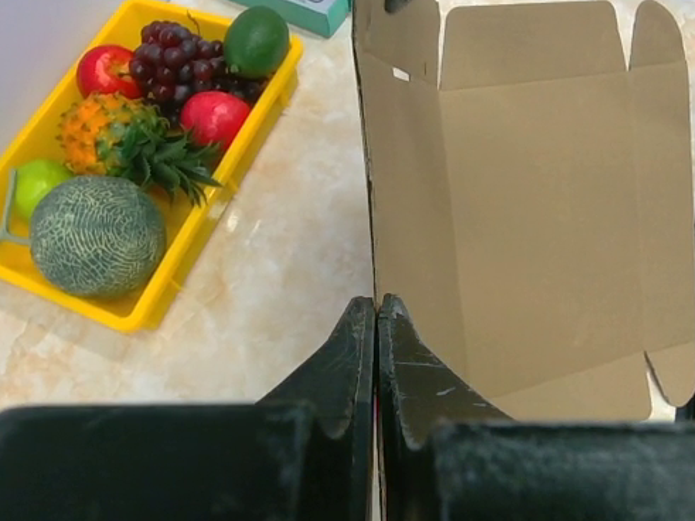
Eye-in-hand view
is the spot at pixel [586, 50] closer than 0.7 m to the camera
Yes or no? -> Yes.
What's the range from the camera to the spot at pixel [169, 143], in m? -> About 0.56 m.
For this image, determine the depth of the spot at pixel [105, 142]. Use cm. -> About 55 cm.
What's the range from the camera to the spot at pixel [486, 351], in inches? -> About 17 in.
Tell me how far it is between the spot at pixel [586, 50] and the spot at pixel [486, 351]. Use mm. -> About 256 mm.
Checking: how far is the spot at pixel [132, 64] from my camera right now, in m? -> About 0.59 m.
